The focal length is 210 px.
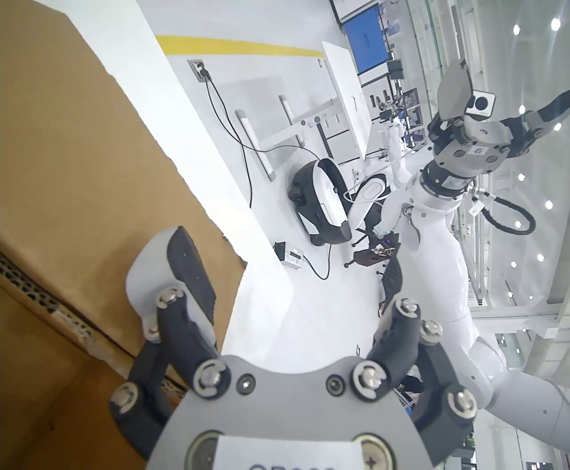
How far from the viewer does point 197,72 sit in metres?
1.092

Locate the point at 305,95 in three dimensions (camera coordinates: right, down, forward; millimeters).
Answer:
(164, -1583, 2372)

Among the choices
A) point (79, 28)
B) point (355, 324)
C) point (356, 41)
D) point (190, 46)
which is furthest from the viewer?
point (356, 41)

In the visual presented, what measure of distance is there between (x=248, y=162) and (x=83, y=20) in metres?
1.170

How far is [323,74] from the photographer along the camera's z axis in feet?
10.185

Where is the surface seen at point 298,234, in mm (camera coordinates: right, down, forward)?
(68, -2, 1740)

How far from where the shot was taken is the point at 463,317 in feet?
1.123

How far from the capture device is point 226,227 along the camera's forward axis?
351 millimetres

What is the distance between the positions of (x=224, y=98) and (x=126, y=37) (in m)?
1.164

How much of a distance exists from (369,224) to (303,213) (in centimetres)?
85.0

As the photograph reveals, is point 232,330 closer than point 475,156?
No

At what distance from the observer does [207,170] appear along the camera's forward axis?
13.07 inches

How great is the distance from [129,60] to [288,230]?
54.89 inches

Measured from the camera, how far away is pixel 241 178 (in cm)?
126.1

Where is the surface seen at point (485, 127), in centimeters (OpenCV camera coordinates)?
(22.3, -12.4, 22.7)

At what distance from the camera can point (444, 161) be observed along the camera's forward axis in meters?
0.255

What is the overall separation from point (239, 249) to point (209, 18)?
5.611ft

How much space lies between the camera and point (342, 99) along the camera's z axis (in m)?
1.029

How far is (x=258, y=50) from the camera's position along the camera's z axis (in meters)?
1.699

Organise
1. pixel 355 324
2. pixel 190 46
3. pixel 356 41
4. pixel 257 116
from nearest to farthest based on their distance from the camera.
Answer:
pixel 190 46 → pixel 257 116 → pixel 355 324 → pixel 356 41

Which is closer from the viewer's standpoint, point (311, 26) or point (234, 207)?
point (234, 207)

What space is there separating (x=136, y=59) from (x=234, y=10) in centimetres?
197.5
